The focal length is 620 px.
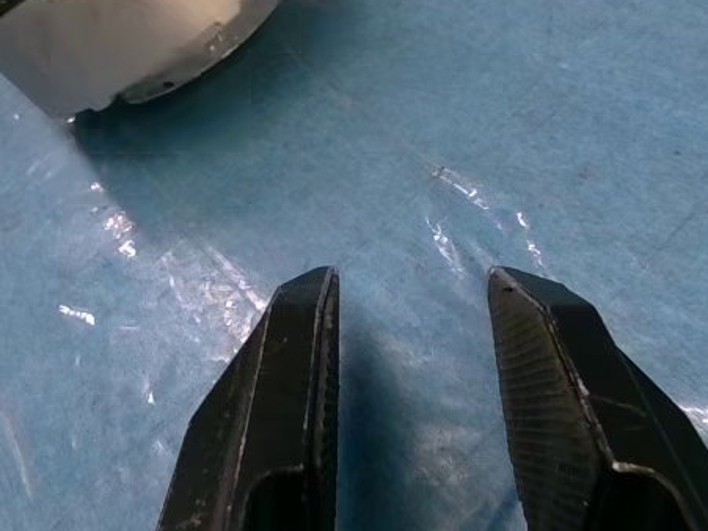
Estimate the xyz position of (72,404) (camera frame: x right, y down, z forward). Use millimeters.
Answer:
(-53, 26, 119)

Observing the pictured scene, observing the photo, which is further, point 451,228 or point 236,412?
point 451,228

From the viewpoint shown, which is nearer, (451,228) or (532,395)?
(532,395)

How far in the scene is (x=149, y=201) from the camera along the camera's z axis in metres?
0.144

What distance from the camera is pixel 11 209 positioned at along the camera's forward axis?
0.521 feet

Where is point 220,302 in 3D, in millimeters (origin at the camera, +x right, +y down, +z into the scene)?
(-26, 7, 122)

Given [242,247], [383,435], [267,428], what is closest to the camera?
[267,428]

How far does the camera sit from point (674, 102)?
0.401 feet

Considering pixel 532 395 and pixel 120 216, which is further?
pixel 120 216

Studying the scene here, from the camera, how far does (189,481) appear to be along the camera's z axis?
0.204 ft

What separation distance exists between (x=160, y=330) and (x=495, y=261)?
0.066 m

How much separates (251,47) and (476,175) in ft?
0.257

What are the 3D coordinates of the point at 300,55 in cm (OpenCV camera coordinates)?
(-1.4, -5.5, 15.9)

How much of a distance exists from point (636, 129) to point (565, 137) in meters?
0.013

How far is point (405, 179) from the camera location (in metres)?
0.128

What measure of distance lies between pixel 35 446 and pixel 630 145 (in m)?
0.126

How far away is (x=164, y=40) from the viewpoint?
13.0 centimetres

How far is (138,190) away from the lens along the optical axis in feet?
0.484

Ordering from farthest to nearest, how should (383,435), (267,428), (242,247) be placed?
(242,247) > (383,435) > (267,428)

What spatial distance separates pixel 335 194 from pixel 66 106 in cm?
6.7

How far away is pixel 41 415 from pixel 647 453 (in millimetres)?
106

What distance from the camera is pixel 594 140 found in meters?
0.122

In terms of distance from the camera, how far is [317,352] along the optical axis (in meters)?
0.073
